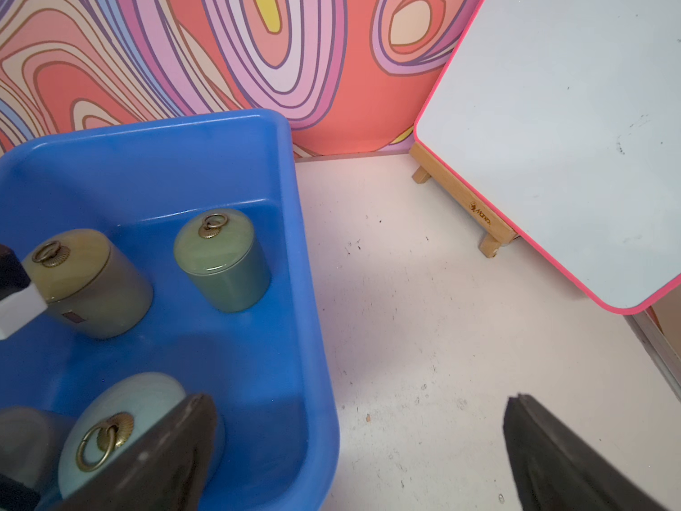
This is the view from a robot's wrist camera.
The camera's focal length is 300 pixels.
| the green canister near (218, 250) real-world length (mm) | 110 |
| depth at the tea canister near (96, 292) (mm) | 298 |
| the green canister near (218, 250) depth estimate (mm) | 300 |
